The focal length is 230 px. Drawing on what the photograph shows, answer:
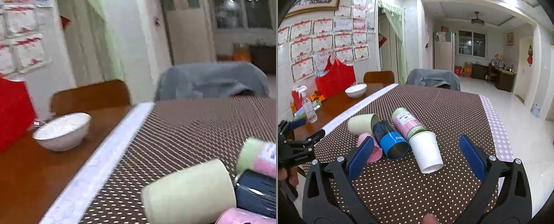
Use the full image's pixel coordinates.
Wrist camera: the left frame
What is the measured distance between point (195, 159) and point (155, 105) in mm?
394

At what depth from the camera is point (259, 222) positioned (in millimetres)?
178

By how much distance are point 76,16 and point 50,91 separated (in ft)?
4.12

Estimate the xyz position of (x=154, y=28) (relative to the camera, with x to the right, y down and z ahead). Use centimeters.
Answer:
(18.0, -101.6, 257.4)

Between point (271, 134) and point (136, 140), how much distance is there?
12.70 inches

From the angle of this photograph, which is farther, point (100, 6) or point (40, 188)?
point (100, 6)

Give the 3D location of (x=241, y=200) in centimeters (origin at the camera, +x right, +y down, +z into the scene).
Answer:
(12.4, 10.0, 23.3)

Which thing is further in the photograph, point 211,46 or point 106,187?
point 211,46

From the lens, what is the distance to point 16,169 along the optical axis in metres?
0.55

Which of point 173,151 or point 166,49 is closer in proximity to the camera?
point 173,151

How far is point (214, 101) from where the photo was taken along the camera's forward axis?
2.357ft

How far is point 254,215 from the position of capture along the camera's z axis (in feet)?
0.63

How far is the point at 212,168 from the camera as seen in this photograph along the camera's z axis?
251 millimetres

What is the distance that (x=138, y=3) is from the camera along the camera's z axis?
7.259ft

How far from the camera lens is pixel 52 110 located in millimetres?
1110

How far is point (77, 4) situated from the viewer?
7.190 feet

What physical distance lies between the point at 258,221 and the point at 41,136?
0.59 metres
